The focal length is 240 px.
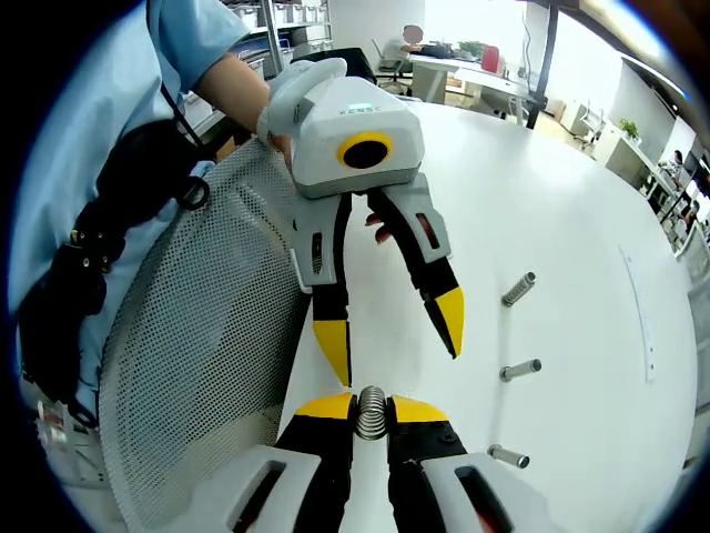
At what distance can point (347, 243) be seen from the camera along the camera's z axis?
0.947ft

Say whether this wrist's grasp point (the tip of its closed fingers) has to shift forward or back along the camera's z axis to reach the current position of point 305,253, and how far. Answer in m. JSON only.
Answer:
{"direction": "forward", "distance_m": 0.019}

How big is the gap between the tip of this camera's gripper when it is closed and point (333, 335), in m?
0.041

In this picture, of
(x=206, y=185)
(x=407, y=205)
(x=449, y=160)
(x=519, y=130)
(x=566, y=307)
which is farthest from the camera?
(x=519, y=130)

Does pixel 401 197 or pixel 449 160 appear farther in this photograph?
pixel 449 160

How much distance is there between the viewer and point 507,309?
0.236m

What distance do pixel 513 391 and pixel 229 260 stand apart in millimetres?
321

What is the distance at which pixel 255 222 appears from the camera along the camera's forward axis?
0.228m

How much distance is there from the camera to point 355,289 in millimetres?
258

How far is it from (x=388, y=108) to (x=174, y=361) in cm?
24.9

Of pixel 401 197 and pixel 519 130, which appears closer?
pixel 401 197

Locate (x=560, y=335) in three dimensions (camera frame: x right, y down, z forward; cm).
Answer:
(24.3, 6.6, 21.2)

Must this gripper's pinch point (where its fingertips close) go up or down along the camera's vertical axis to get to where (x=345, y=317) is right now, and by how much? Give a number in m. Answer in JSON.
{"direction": "up", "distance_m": 0.040}

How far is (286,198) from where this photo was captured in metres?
0.254

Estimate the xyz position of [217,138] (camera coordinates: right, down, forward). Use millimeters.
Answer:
(-980, -961, 1121)

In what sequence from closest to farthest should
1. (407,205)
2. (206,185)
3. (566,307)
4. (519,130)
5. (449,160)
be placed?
(407,205), (206,185), (566,307), (449,160), (519,130)

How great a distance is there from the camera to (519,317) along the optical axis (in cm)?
23.0

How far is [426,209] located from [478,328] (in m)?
0.150

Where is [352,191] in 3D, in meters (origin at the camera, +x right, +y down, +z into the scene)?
(-0.009, -0.062, 0.152)

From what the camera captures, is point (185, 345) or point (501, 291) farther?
point (501, 291)

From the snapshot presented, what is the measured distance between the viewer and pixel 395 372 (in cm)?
21.3

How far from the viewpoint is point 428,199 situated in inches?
5.86

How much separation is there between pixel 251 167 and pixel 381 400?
24.8cm

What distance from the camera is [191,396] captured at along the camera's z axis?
0.523 ft

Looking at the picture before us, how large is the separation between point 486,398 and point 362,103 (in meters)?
0.256

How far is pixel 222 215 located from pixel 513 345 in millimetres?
333

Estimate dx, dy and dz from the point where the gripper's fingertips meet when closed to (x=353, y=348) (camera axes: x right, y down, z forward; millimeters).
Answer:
(-16, 3, 101)
